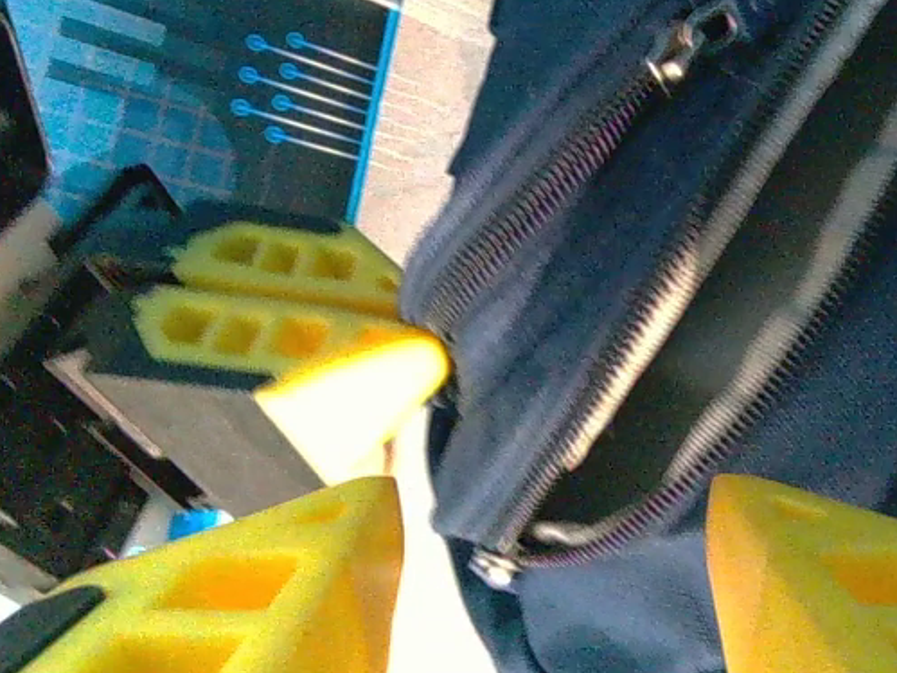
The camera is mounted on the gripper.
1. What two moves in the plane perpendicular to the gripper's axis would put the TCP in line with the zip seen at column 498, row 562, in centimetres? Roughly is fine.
1 cm to the left and 5 cm down
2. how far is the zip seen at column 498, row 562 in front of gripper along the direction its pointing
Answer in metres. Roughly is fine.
0.03 m
